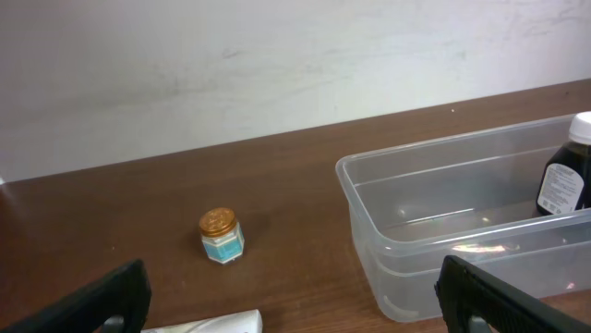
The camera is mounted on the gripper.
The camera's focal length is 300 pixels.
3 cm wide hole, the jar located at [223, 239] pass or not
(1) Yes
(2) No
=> 2
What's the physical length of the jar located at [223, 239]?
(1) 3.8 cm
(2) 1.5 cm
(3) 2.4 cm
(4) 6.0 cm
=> 4
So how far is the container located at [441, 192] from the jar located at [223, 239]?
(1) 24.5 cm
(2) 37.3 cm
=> 1
